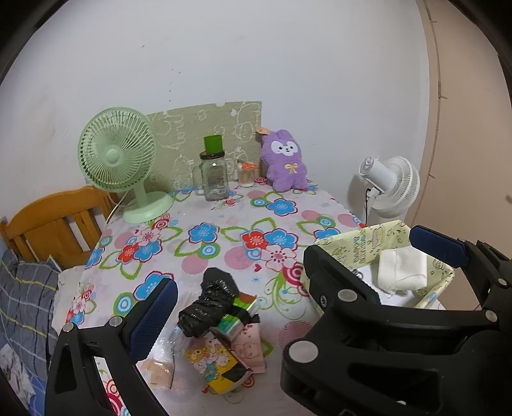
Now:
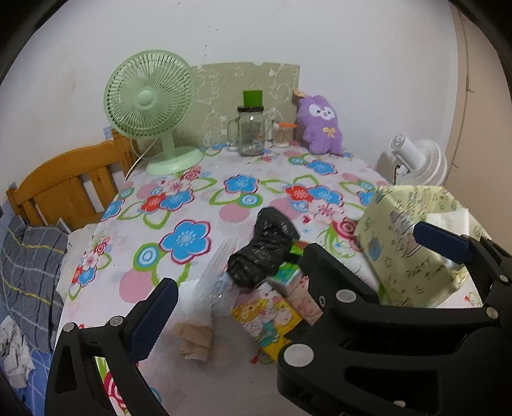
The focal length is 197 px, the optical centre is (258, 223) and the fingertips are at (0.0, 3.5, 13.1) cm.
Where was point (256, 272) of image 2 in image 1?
[198, 326]
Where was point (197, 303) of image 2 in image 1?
[160, 346]
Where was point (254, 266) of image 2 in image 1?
[196, 321]
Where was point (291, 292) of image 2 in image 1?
[233, 338]
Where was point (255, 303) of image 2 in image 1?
[201, 348]
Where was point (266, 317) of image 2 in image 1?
[209, 359]
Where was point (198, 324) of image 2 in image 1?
[162, 361]
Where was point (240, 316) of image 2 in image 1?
[190, 357]
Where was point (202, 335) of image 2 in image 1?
[165, 369]
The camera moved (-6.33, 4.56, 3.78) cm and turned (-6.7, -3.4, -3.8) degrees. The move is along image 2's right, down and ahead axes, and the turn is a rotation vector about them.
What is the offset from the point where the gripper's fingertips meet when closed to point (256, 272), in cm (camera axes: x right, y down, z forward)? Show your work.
Same point in image 1: (198, 326)
Lens distortion: too large to triangulate
Estimated depth ≈ 17.9 cm
Right of the camera = (x − centre x) × depth / focal length = (256 − 258) × 17.9 / 197 = -0.2 cm
Down from the camera = (y − centre y) × depth / focal length = (272 − 223) × 17.9 / 197 = 4.5 cm
Offset = (right, down, depth) − fingertips = (-0.2, 4.5, 17.9) − (0.0, 3.5, 13.1) = (-0.2, 1.0, 4.8) cm
Between the fingers? no
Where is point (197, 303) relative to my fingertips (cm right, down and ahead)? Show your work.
Same point in image 1: (160, 346)
Lens distortion: too large to triangulate
Estimated depth ≈ 18.9 cm
Right of the camera ≈ -6.4 cm
Down from the camera ≈ 8.4 cm
Offset = (right, down, depth) − fingertips = (-6.4, 8.4, 18.9) − (0.0, 3.5, 13.1) = (-6.4, 4.9, 5.8) cm
Between the fingers? no
